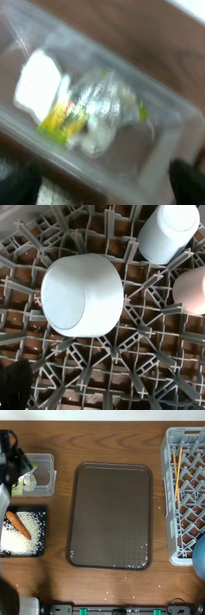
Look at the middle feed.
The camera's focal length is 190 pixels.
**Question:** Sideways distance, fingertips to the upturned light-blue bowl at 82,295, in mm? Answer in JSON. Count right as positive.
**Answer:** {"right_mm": -42}

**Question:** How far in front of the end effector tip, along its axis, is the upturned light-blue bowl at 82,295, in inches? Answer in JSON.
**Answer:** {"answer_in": 4.8}

